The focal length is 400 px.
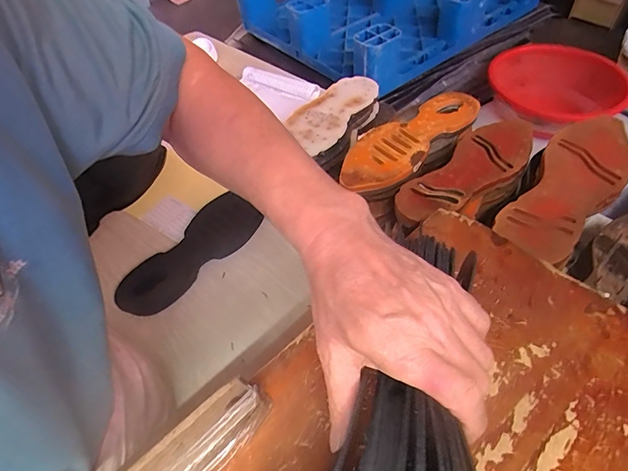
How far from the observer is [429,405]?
0.22 m

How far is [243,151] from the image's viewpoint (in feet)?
1.00

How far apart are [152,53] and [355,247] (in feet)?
0.67

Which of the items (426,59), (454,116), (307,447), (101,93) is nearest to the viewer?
(101,93)

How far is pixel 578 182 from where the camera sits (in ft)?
1.69

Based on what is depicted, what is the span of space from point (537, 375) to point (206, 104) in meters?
0.34

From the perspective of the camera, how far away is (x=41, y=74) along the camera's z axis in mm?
244

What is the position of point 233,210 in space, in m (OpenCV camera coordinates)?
(-0.134, -0.042, 0.694)

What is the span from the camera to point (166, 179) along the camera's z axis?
75.7 cm

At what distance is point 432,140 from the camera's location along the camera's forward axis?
0.61m

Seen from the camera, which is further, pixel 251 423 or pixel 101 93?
pixel 251 423

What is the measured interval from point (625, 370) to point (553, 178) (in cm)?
29.8

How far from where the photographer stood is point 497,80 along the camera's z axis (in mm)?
1410

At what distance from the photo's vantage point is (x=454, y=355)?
0.23 metres

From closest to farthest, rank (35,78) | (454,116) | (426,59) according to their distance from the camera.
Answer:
(35,78), (454,116), (426,59)

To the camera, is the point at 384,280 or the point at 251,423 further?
the point at 251,423

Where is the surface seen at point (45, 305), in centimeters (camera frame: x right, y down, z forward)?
(-16.6, 4.4, 26.6)

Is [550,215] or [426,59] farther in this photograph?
[426,59]

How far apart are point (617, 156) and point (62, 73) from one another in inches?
25.63

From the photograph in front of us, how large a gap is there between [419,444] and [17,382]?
0.21 metres

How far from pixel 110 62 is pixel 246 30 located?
1194 mm

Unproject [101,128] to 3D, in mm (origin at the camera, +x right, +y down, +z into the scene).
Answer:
(-144, -73, 288)

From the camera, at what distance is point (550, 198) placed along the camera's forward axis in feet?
1.62
